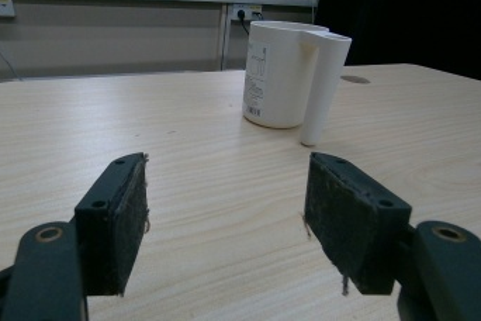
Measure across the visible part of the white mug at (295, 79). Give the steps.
Physical size ≈ 8.9 cm
Edge pixels: (246, 63), (333, 92)
Size in pixels = √((333 − 246)² + (92 − 63)²) = 92 px
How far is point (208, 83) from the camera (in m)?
0.452
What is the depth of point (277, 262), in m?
0.169
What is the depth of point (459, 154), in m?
0.300
